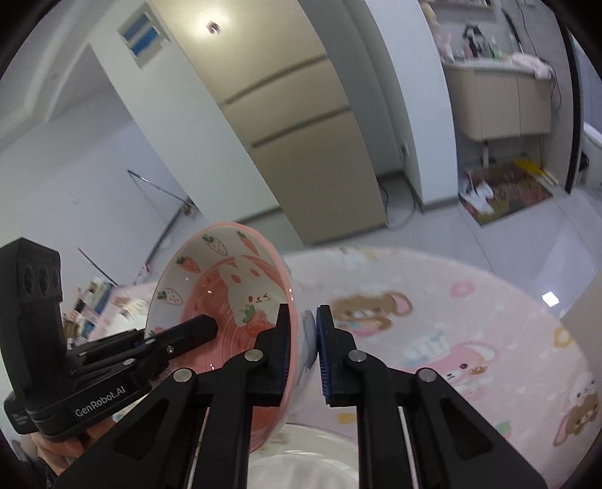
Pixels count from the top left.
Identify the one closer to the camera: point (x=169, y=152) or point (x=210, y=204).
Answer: Point (x=169, y=152) sits closer.
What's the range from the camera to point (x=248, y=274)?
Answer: Maybe 14 cm.
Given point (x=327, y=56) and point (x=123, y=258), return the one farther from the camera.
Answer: Point (x=123, y=258).
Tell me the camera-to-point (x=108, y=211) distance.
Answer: Around 201 cm.
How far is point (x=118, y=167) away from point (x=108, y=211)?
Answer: approx 63 cm
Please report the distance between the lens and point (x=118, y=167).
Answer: It's roughly 215 cm from the lens.
